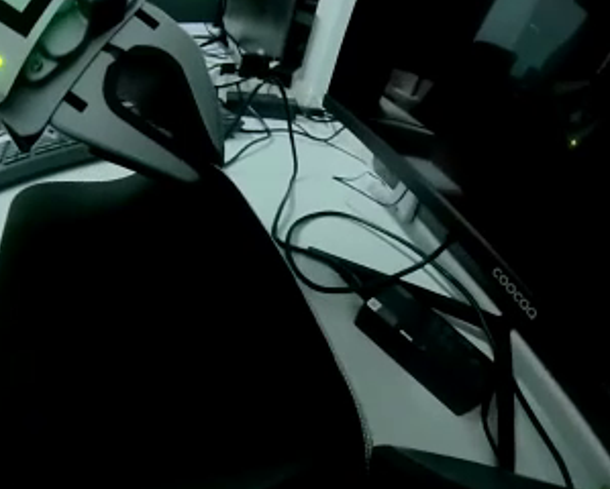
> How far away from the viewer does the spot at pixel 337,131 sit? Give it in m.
0.568m, roughly.
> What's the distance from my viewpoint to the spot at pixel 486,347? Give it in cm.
About 25.3cm from the camera.
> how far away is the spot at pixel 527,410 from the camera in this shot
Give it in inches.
Estimated at 8.2in.
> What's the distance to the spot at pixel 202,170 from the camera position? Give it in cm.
That's 20.3cm.
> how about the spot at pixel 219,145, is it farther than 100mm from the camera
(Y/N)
Y
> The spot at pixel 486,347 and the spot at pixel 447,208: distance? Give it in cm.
That's roughly 14.8cm.
